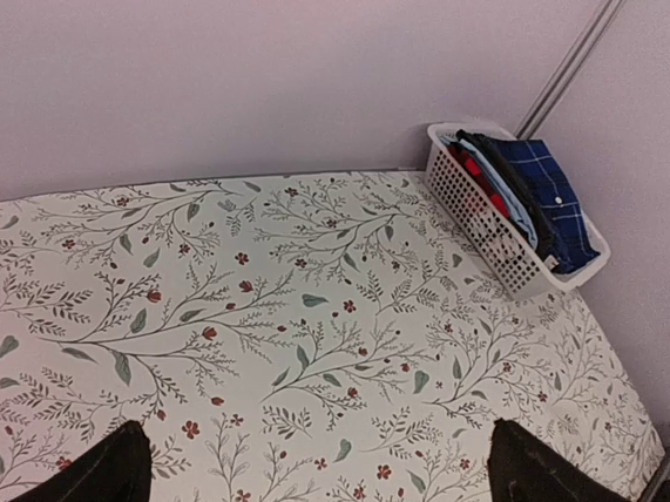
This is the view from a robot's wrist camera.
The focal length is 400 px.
The camera sees point column 90, row 272 at a depth of 0.388 metres.
Out of point column 305, row 128 and point column 75, row 395, closest to the camera is point column 75, row 395.
Comparing how far point column 255, row 292 and point column 265, row 135 are from the camera, the nearer is point column 255, row 292.
The direct distance between point column 90, row 272 and point column 255, row 292 works out to 0.192 metres.
Point column 468, row 190 sits 0.589 metres from the camera.
The distance from the camera to point column 548, row 316 is 0.604 metres.
